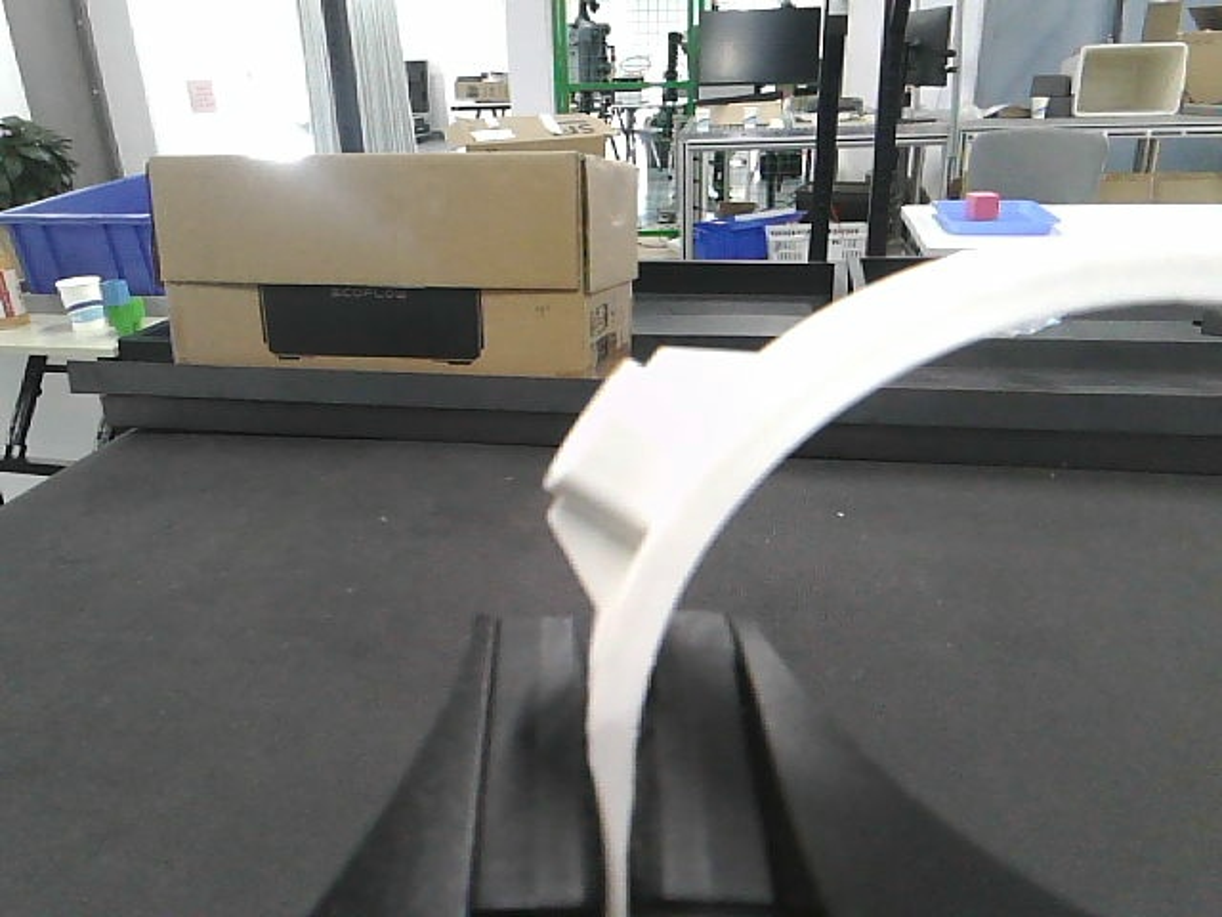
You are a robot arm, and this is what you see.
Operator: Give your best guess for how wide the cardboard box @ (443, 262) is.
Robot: Around 0.7 feet.
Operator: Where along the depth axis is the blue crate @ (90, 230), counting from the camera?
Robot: Around 5.2 feet.
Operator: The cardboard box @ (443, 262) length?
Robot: Around 1.6 feet.
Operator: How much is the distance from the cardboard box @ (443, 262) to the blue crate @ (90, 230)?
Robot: Around 3.2 feet.
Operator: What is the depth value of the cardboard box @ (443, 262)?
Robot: Around 3.1 feet.
